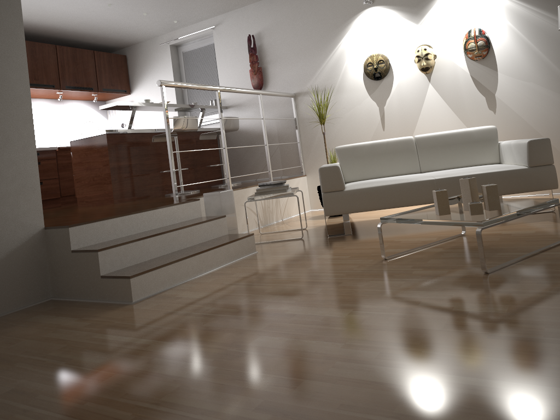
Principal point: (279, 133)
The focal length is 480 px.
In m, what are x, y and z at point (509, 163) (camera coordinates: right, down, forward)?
(1.92, 0.25, 4.01)

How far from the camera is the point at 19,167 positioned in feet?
9.75

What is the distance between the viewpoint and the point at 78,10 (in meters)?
5.80

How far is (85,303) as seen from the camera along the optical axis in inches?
110

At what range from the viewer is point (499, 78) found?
4847mm

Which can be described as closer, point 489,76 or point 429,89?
point 489,76

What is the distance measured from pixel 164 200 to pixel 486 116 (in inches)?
131

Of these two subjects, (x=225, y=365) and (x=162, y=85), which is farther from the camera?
(x=162, y=85)

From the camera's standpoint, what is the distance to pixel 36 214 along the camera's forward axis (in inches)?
119

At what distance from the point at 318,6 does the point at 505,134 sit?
2.62m

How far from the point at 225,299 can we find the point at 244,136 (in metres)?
4.13

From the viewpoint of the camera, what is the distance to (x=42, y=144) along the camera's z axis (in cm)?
694

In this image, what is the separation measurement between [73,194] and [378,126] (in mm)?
4200

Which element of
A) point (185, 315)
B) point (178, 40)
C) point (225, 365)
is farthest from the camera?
point (178, 40)

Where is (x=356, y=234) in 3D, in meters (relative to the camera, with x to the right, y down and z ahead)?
(0.62, 0.82, 3.88)

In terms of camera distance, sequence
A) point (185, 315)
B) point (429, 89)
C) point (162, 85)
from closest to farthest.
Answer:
point (185, 315), point (162, 85), point (429, 89)

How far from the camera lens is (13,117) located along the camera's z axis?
2982 millimetres

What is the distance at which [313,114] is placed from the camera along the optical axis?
235 inches

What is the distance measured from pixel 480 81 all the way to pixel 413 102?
2.37 feet

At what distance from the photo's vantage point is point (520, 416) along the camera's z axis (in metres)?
1.13

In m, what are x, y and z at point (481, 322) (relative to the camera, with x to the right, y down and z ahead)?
(0.73, 0.68, 1.73)

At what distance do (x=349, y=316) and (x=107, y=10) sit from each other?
5169mm
